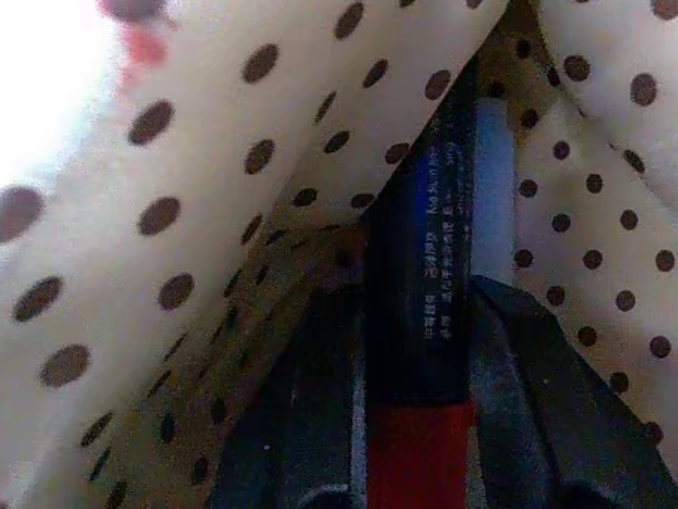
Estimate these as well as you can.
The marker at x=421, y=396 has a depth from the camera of 9.2 centimetres.
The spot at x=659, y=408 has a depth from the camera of 9.7 centimetres.
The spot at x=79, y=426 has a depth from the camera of 6.6 centimetres.
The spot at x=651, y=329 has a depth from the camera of 9.9 centimetres.
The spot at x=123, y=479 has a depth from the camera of 8.0 centimetres.
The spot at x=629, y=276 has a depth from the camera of 10.2 centimetres.
